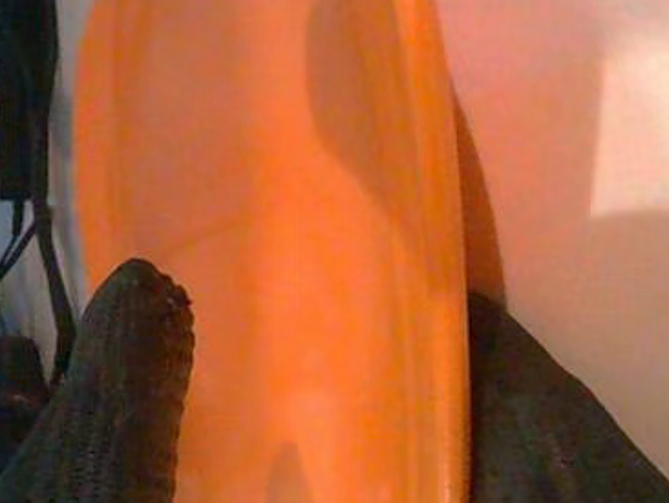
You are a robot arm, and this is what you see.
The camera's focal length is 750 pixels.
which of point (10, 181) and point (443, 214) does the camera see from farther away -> point (10, 181)
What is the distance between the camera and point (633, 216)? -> approximately 8.3 cm
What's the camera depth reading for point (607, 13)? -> approximately 8.3 cm
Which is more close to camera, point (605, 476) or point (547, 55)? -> point (605, 476)
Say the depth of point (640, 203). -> approximately 8.2 cm
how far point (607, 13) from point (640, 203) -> approximately 2.1 cm
